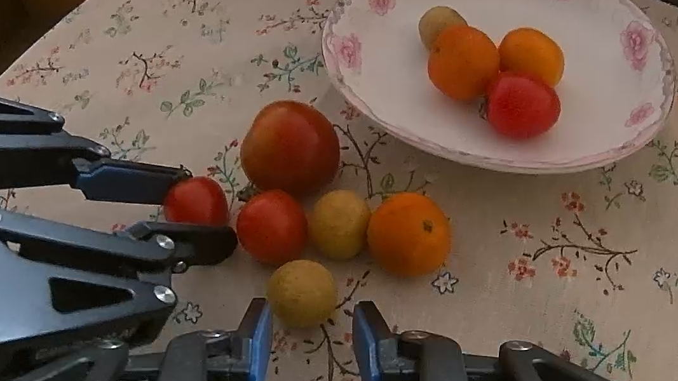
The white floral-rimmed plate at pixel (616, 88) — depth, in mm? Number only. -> 203
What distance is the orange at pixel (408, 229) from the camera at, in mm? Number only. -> 170
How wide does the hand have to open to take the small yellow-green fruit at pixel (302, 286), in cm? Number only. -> 2.6
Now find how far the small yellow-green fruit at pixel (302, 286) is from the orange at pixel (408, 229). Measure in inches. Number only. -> 1.7
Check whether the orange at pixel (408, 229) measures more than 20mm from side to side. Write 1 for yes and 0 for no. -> 1
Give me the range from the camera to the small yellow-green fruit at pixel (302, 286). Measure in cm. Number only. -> 17.1
